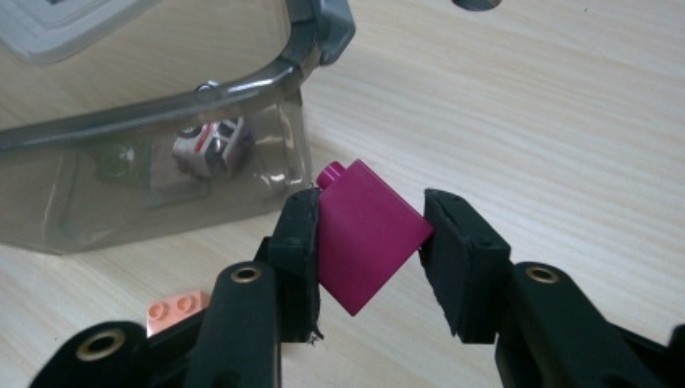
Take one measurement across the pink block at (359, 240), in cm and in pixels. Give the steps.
Real size ≈ 2.7 cm
Edge pixels: (319, 203), (394, 272)
Size in pixels = sqrt((394 - 319)^2 + (272 - 203)^2) = 102 px
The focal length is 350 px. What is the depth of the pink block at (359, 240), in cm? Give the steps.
Distance = focal length * real size / size in pixels = 350 * 2.7 / 102 = 9.3 cm
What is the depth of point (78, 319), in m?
0.220
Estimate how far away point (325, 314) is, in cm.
21.0
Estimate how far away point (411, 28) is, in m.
0.323
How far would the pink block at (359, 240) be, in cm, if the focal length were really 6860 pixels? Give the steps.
Distance = focal length * real size / size in pixels = 6860 * 2.7 / 102 = 181.6 cm
